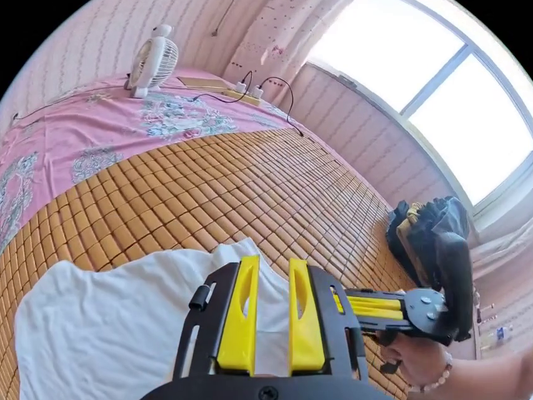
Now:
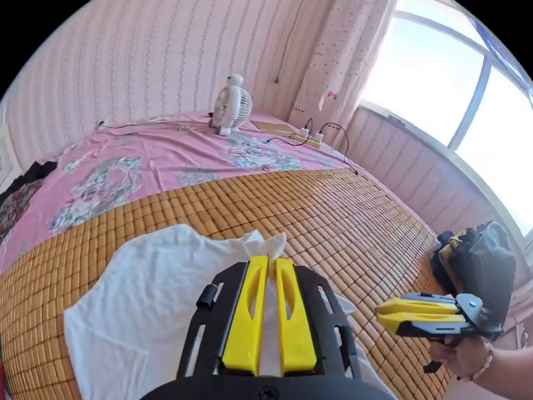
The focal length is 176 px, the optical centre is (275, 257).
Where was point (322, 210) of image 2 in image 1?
[264, 187]
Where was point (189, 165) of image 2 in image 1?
[89, 148]
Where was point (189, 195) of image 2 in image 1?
[82, 195]
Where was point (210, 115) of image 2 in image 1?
[128, 75]
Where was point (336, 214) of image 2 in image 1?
[282, 190]
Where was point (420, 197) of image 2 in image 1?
[366, 159]
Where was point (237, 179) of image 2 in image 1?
[148, 155]
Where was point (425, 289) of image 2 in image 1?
[385, 271]
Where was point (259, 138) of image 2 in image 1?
[183, 96]
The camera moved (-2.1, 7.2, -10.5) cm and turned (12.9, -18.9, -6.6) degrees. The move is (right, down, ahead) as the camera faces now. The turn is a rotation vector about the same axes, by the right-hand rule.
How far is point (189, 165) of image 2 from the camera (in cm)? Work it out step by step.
Same point in image 1: (89, 148)
Lens distortion: too large to triangulate
Depth by eye ≈ 48.0 cm
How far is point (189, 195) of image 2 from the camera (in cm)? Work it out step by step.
Same point in image 1: (82, 195)
Lens distortion: too large to triangulate
Depth by eye ≈ 39.8 cm
